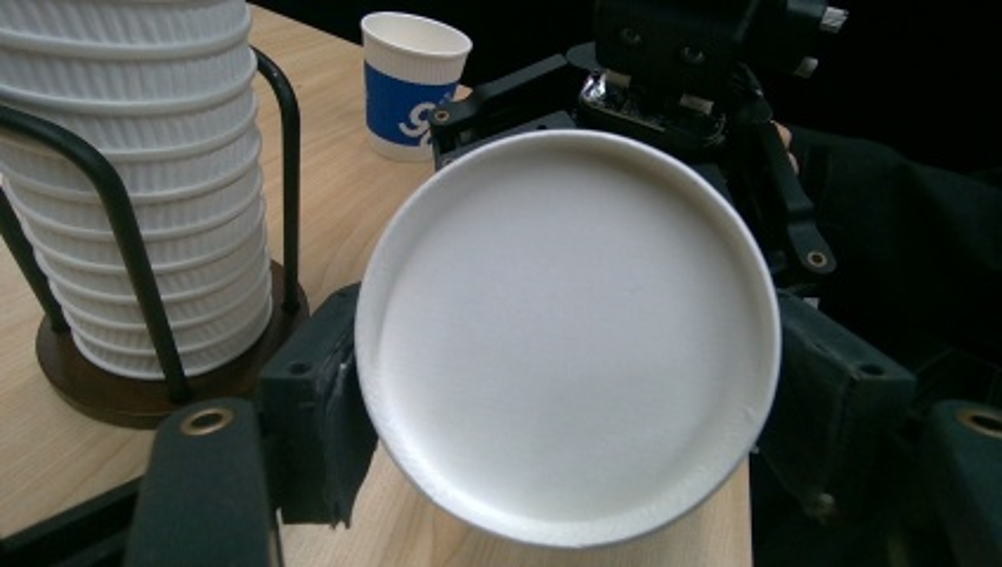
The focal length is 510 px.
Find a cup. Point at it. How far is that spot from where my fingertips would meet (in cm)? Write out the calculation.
Where the fingertips would meet: at (545, 317), depth ≈ 11.4 cm
Cup: at (419, 62), depth ≈ 36.8 cm
Ahead = object depth - fingertip depth = 36.8 - 11.4 = 25.4 cm
Right of the fingertips ≈ -6.9 cm
Down from the fingertips ≈ -16.7 cm
Total distance = √(ahead² + right² + down²) = √(25.4² + (-6.9)² + (-16.7)²) = 31.2 cm
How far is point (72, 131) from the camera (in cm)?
14.1
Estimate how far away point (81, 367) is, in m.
0.21
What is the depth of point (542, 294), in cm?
7.6
